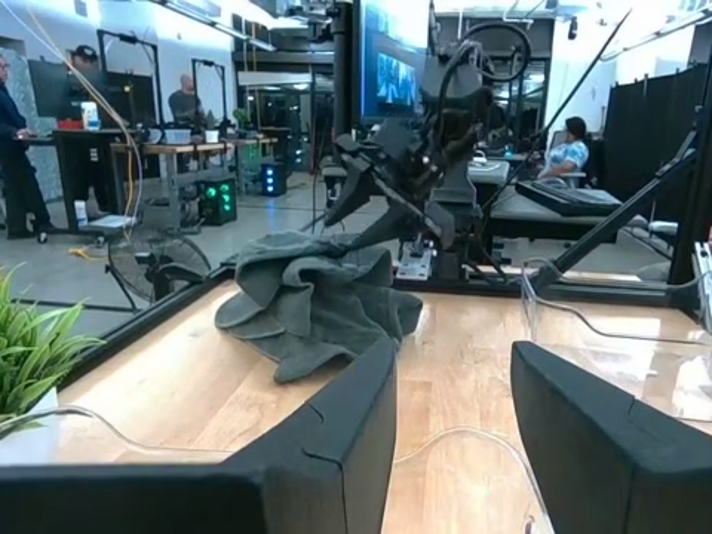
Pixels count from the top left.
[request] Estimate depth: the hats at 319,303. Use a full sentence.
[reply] Seen from the camera, the hats at 319,303 lies at a depth of 53.1 centimetres.
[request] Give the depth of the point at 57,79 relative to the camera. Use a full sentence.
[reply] Seen from the camera, the point at 57,79 lies at a depth of 411.4 centimetres.
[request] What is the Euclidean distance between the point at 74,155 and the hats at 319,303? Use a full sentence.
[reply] The hats at 319,303 lies at a distance from the point at 74,155 of about 469.5 centimetres.
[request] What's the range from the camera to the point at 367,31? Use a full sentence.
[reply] The point at 367,31 lies at roughly 111.7 centimetres from the camera.
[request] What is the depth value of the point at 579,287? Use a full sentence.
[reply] The point at 579,287 is at a depth of 74.4 centimetres.
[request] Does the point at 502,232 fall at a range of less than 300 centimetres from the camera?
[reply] Yes
